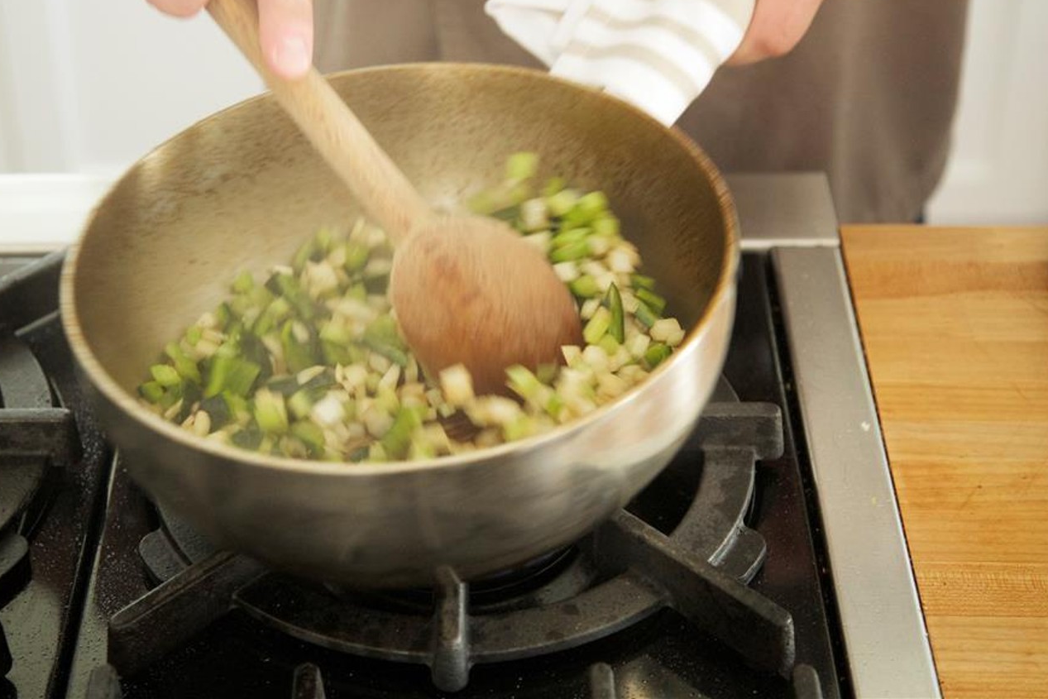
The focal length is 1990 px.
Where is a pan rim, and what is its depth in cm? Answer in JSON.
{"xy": [436, 462], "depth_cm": 64.9}
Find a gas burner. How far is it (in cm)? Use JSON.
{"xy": [519, 594], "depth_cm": 75.4}
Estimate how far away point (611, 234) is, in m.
0.856
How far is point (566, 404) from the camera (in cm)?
76.7
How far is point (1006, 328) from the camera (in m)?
0.866
